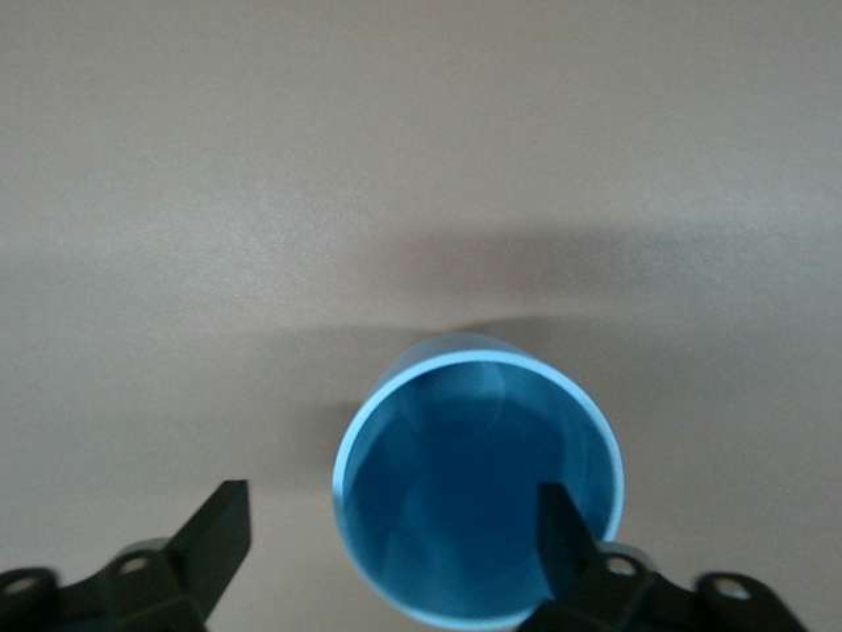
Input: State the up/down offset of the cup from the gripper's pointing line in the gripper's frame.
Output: 0.012 m up
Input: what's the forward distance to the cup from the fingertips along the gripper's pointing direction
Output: Roughly 0.066 m
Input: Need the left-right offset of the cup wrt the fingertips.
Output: 0.030 m right
